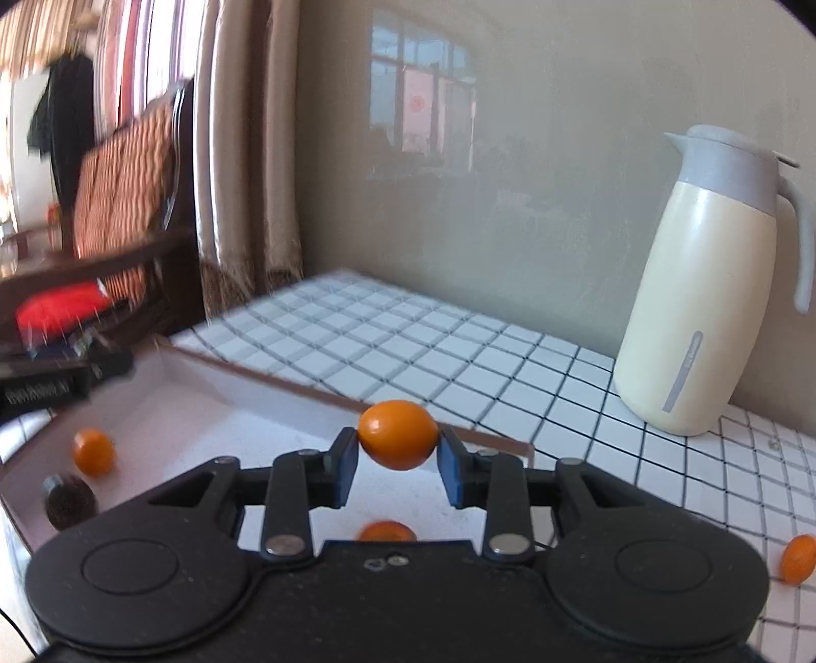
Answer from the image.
Operator: Guess how far the orange kumquat is from the lens.
Robot: About 13.5 cm
Operator: Ignore everything else; how wide is the orange kumquat?
Robot: About 2.9 cm
Operator: Need depth of the cream thermos jug from the camera.
Robot: About 23.2 cm
Operator: the checked tablecloth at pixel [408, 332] or the tray nearer to camera
Robot: The tray
